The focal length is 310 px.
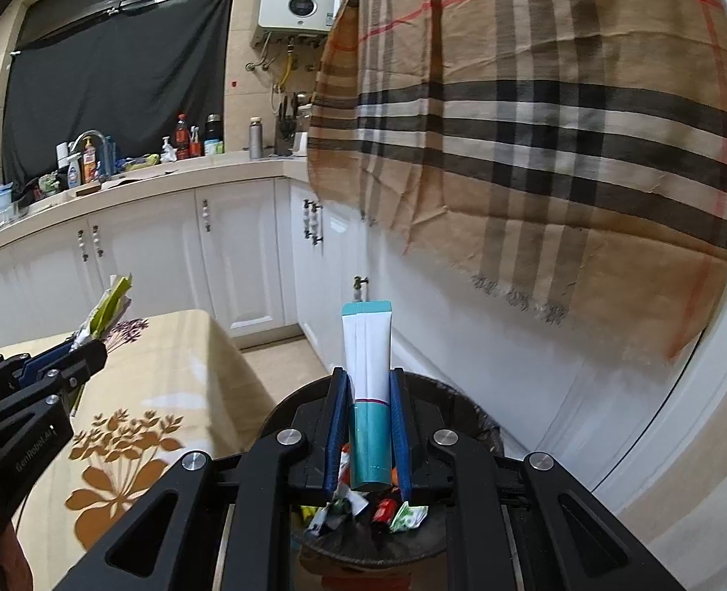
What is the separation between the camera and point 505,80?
20.5 cm

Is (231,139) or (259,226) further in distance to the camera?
(231,139)

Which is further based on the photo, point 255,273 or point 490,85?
point 255,273

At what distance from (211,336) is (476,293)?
0.343 m

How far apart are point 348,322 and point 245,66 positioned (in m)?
1.694

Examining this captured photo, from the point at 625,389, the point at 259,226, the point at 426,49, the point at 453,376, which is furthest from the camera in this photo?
the point at 259,226

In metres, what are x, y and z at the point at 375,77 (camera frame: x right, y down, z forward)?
(0.017, -0.326, 0.381)

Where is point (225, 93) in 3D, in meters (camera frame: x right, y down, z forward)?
(-0.705, -1.032, 1.228)

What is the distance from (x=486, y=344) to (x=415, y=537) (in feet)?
0.835

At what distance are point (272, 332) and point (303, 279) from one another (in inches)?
13.69

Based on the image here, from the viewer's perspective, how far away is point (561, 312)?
233 mm

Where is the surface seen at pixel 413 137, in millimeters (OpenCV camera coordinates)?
(59, -188, 334)

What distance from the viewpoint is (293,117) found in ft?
4.105

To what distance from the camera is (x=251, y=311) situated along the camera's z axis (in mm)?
1239

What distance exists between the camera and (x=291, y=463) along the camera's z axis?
0.072 metres

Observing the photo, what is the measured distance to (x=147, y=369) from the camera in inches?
11.34

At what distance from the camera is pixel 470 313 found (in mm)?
396

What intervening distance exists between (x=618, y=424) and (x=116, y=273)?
1365 mm

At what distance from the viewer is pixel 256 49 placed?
1152 mm

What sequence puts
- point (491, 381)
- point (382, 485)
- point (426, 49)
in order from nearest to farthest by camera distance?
point (382, 485) < point (426, 49) < point (491, 381)

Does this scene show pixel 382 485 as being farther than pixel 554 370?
No

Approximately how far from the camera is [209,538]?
5.0cm

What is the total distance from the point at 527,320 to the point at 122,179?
1.549 meters
